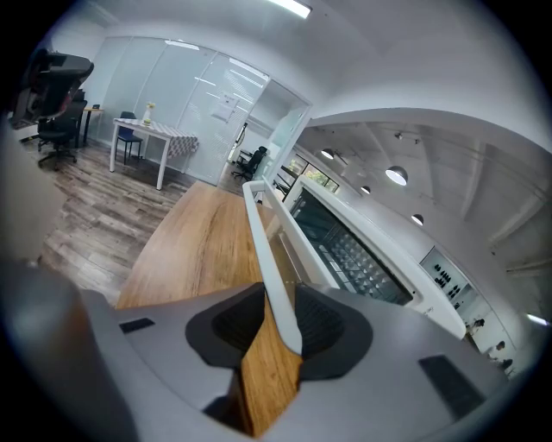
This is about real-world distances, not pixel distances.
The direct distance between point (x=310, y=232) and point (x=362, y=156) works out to 652.8 cm.
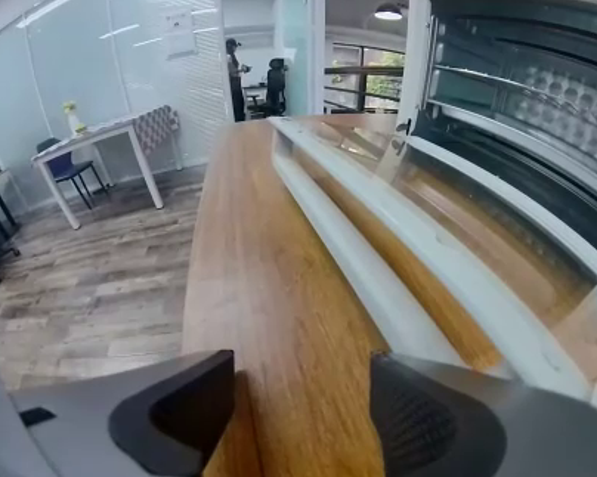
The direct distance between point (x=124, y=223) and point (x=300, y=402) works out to 215.9 cm.
